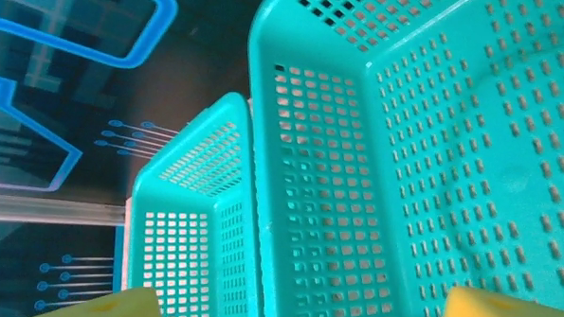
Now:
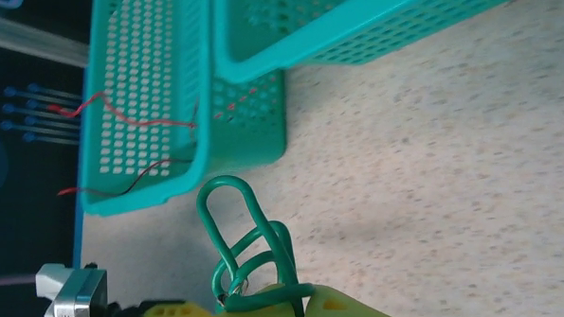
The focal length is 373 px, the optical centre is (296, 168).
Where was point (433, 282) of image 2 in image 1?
out of view
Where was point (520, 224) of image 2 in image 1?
out of view
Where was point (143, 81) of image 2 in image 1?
out of view
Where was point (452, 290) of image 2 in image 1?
out of view
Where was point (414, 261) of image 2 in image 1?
out of view
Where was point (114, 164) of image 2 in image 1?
out of view
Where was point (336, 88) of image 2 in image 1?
out of view
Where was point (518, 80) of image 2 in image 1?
out of view
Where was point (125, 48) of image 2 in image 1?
[162, 285]
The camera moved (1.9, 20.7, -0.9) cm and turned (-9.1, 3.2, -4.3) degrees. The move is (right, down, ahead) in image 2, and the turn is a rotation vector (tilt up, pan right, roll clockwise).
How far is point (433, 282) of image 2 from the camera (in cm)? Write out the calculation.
In image 1: out of view, so can't triangulate
Depth ~ 23.0 cm
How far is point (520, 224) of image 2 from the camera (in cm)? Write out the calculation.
In image 1: out of view, so can't triangulate
Depth ~ 19.9 cm
